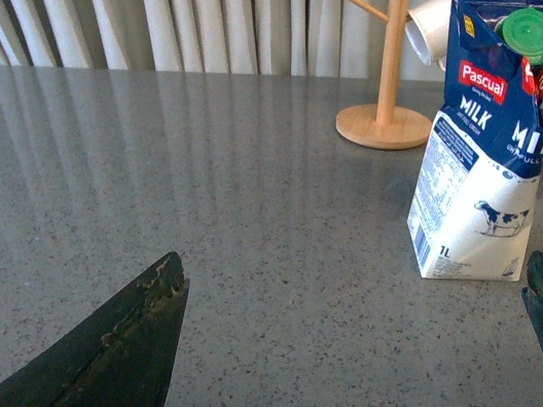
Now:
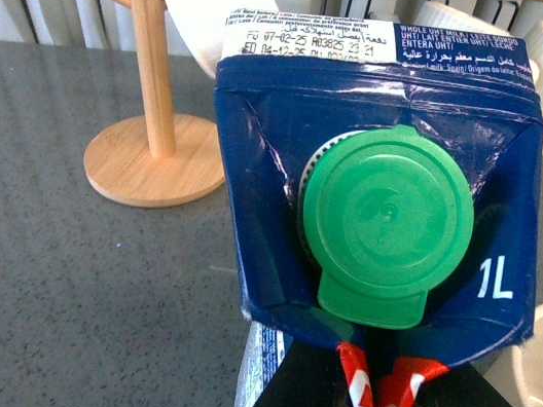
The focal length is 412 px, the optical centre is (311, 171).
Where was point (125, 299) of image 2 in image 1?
[401, 187]
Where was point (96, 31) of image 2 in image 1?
[302, 62]
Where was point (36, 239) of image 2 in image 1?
[332, 163]
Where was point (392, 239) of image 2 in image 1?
moved
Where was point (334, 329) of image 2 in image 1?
on the gripper
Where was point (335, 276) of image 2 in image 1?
moved
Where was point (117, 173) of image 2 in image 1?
[363, 131]
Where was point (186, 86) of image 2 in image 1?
[372, 93]
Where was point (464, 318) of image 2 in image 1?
on the gripper
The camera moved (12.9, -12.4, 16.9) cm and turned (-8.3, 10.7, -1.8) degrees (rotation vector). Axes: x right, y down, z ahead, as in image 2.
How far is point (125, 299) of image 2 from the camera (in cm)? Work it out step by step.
Same point in image 1: (401, 187)
Lens distortion: small
Without the rotation = (401, 187) rotated by (8.3, -10.7, 1.8) degrees = (323, 129)
Parallax in x = 323 − 125 = 198 px
Pixels from centre = 323 − 311 = 12 px
Depth = (focal length × move right − pixels from centre × move ahead) ÷ parallax = (412 × 12.9 − 12 × 16.9) ÷ 198 = (5314.8 − 202.8) ÷ 198 = 5112 ÷ 198 = 25.8 cm
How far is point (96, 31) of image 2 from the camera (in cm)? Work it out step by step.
Same point in image 1: (302, 62)
Lens distortion: small
Without the rotation = (302, 62) rotated by (8.3, -10.7, 1.8) degrees = (226, -10)
Parallax in x = 226 − 96 = 130 px
Pixels from centre = 226 − 311 = -85 px
Depth = (focal length × move right − pixels from centre × move ahead) ÷ parallax = (412 × 12.9 − (-85) × 16.9) ÷ 130 = (5314.8 − (-1436.5)) ÷ 130 = 6751.3 ÷ 130 = 51.9 cm
